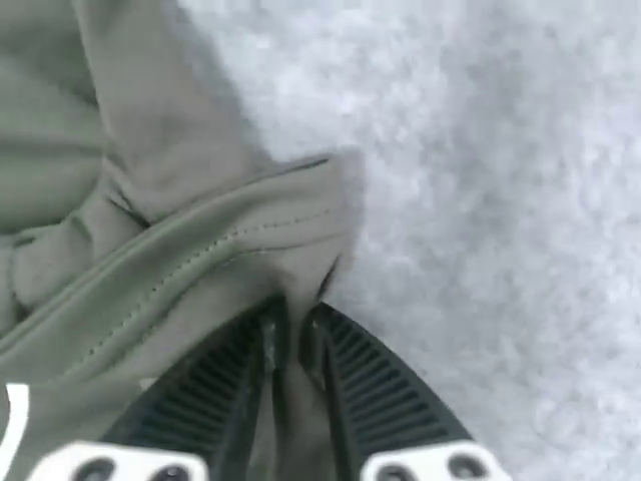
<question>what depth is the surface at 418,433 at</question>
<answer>approximately 8.3 cm</answer>
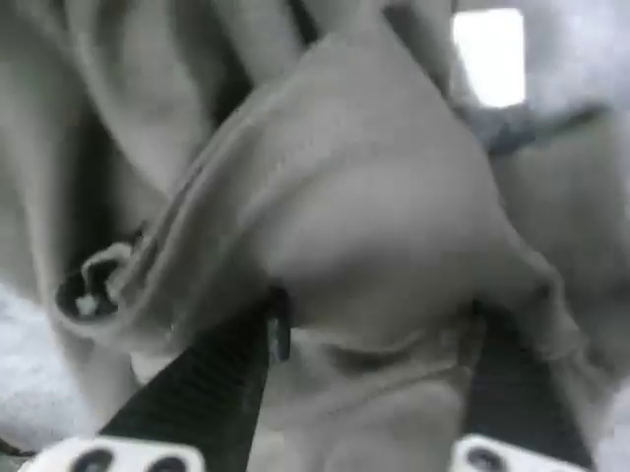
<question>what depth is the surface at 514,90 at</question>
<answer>approximately 11.8 cm</answer>
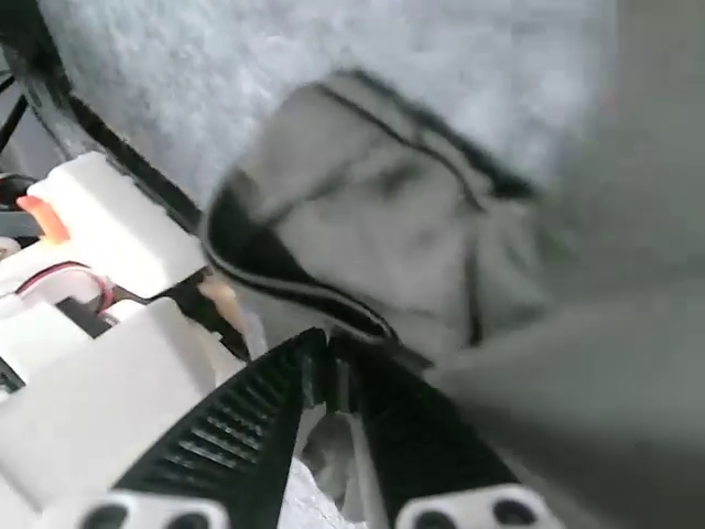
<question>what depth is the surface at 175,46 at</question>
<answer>approximately 12.1 cm</answer>
